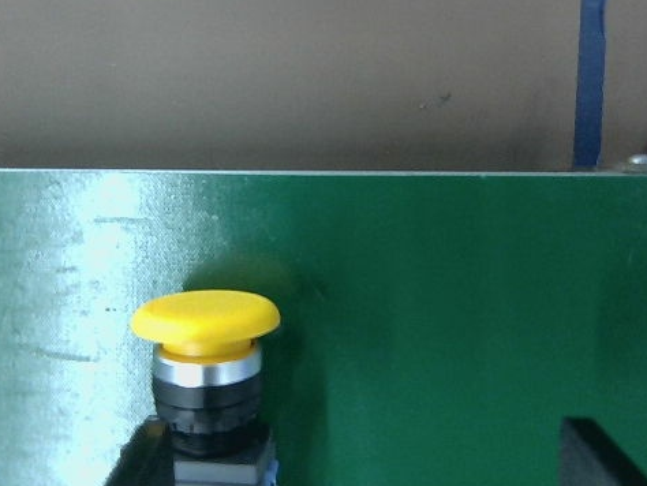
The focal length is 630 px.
### Forward gap along the gripper's pointing direction between gripper tips and the yellow-capped button in centimeters? Answer in JSON.
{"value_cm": 1.1}

### up or down, end-effector frame, gripper line to the yellow-capped button, how far
(Unit: centimeters) Answer in JSON. Count down as positive.
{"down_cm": -2.5}

### left/right distance from the fingertips to the yellow-capped button
(Unit: centimeters) Answer in JSON. Use signs: + is left.
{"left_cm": 4.3}

